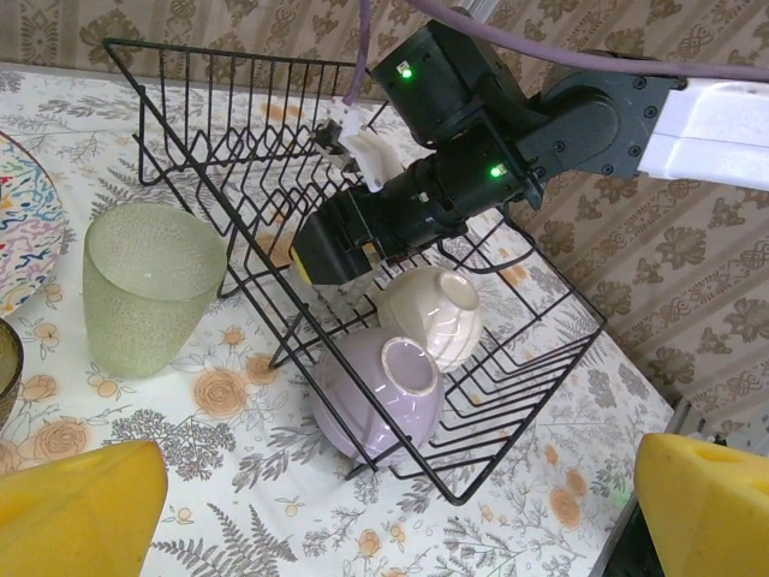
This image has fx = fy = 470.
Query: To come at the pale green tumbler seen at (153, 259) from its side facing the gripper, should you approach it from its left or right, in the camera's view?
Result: right
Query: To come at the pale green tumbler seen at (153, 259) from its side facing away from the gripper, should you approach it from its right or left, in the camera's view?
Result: left
